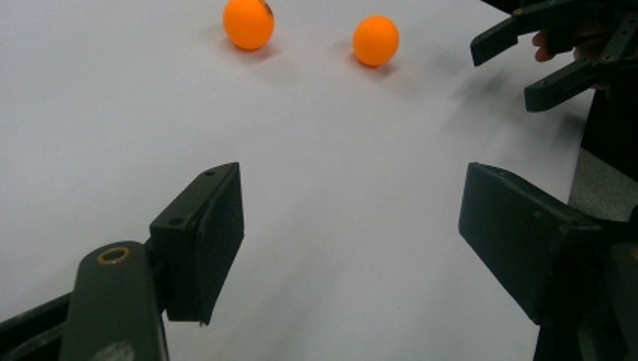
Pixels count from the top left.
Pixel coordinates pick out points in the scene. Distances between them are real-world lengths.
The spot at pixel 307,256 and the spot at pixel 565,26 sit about 11 inches from each other.
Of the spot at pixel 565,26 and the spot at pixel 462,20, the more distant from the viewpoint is the spot at pixel 462,20.
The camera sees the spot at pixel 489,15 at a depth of 16 inches.
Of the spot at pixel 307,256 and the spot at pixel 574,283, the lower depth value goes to the spot at pixel 574,283.
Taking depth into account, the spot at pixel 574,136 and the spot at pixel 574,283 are 12 inches apart.
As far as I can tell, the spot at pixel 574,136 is 12 inches from the camera.
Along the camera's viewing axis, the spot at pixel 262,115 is 9 inches out.
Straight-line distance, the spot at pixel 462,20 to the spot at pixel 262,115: 12 inches.
